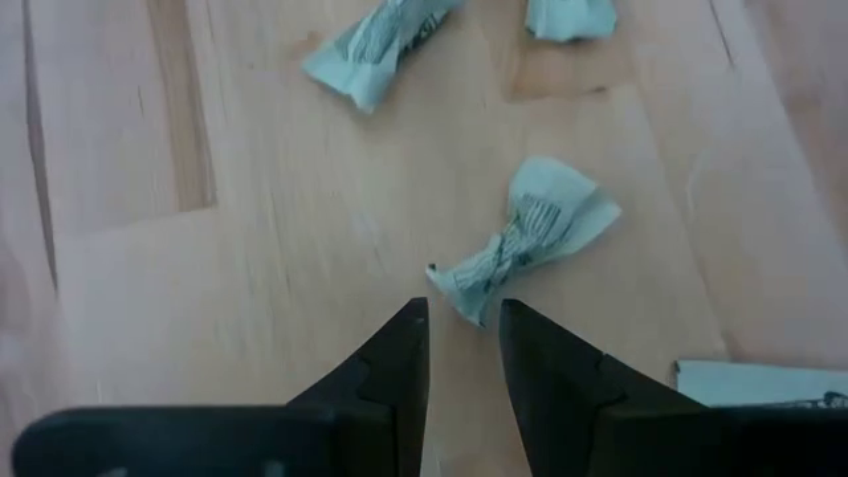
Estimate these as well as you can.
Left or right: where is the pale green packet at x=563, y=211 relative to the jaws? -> right
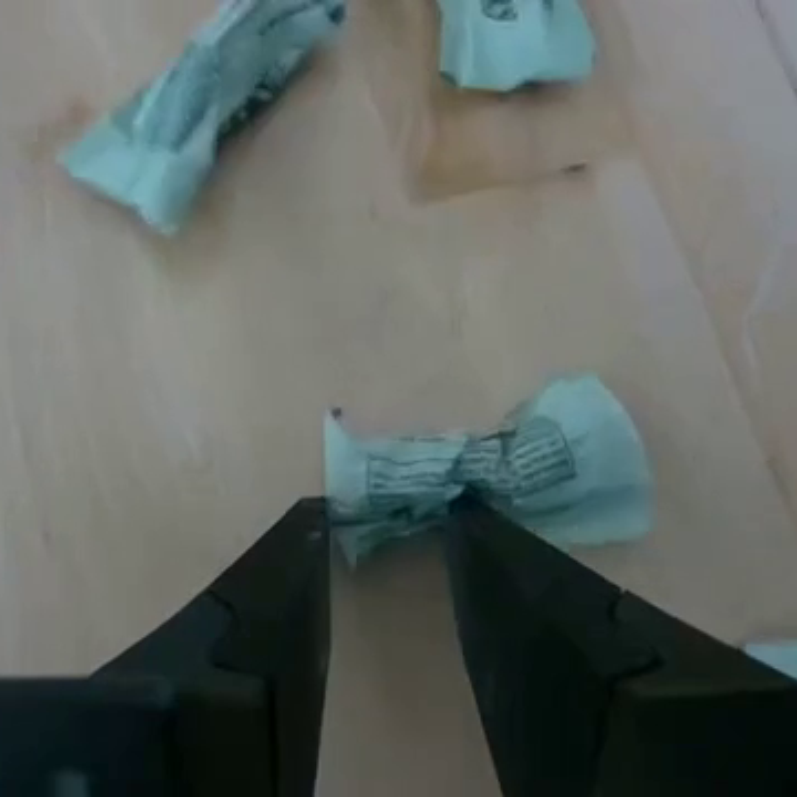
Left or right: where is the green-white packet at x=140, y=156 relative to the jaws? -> left
